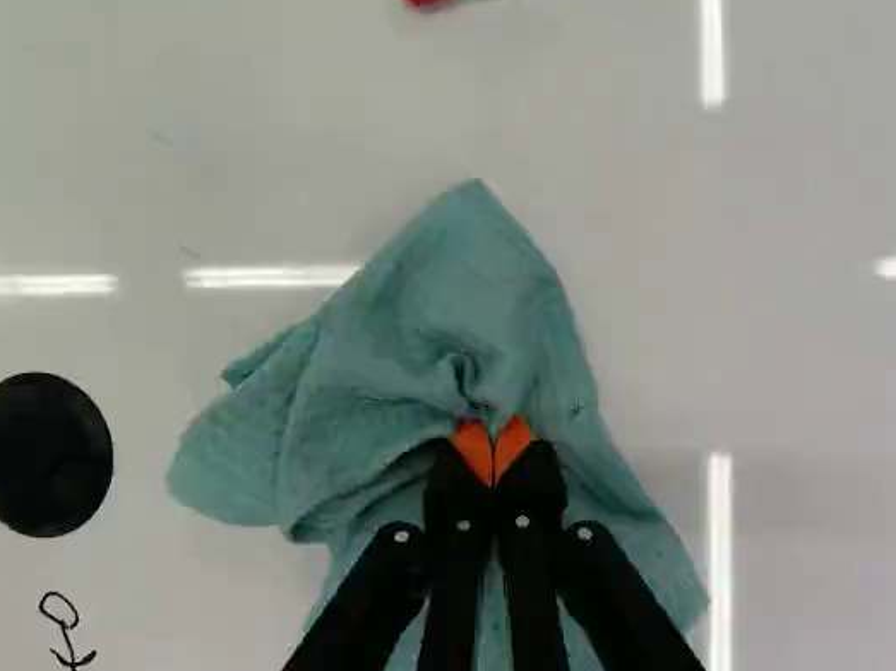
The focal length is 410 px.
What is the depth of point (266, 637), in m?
0.220
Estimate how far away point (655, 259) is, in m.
0.211
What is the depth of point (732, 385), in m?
0.211
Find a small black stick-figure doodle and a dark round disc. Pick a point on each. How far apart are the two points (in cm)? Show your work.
Small black stick-figure doodle: pixel (71, 649), depth ≈ 22.0 cm
Dark round disc: pixel (40, 452), depth ≈ 21.7 cm
Gap in the image plane ≈ 11.3 cm
Depth gap = 22.0 - 21.7 = 0.3 cm
Distance = sqrt(gap in the image plane^2 + depth gap^2) = sqrt(11.3^2 + 0.3^2) = 11.3 cm
